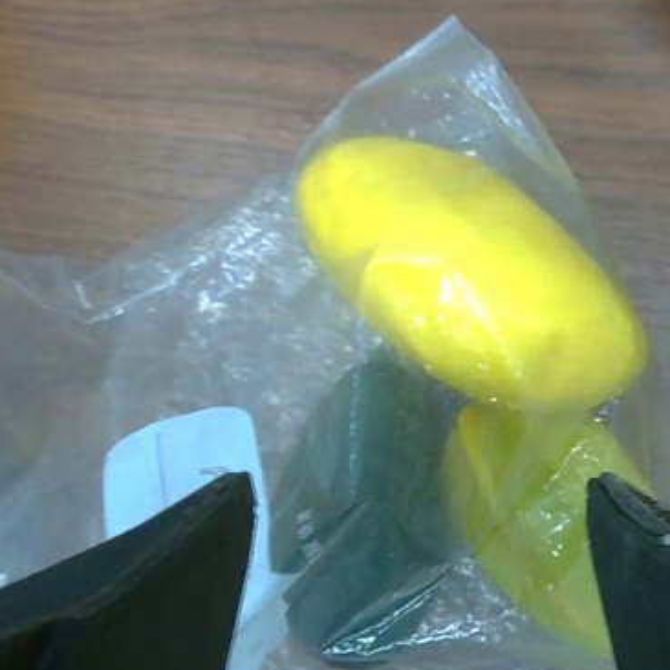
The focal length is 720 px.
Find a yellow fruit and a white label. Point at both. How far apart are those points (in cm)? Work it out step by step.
Yellow fruit: pixel (458, 270), depth ≈ 17.7 cm
White label: pixel (174, 454), depth ≈ 18.5 cm
Difference across the image ≈ 8.6 cm
Depth difference = 18.5 - 17.7 = 0.8 cm
Total distance = sqrt(difference across the image^2 + depth difference^2) = sqrt(8.6^2 + 0.8^2) = 8.6 cm
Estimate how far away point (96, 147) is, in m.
0.28
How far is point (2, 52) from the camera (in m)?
0.28
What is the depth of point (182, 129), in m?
0.27
